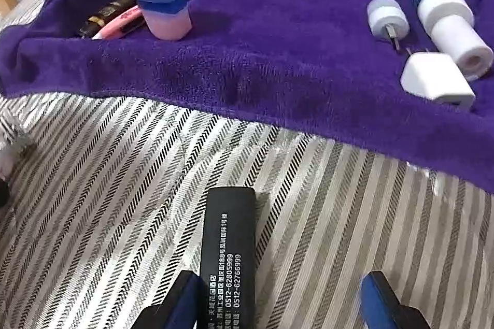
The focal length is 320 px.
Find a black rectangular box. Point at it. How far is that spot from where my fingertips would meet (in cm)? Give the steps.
Where the fingertips would meet: at (285, 282), depth ≈ 12.9 cm
Black rectangular box: at (227, 283), depth ≈ 11.5 cm
Ahead = object depth - fingertip depth = 11.5 - 12.9 = -1.4 cm
Right of the fingertips ≈ -2.2 cm
Down from the fingertips ≈ -0.3 cm
Total distance = sqrt(ahead^2 + right^2 + down^2) = sqrt((-1.4)^2 + (-2.2)^2 + (-0.3)^2) = 2.6 cm
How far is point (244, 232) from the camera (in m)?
0.124
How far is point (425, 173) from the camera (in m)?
0.142
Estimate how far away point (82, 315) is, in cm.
11.5
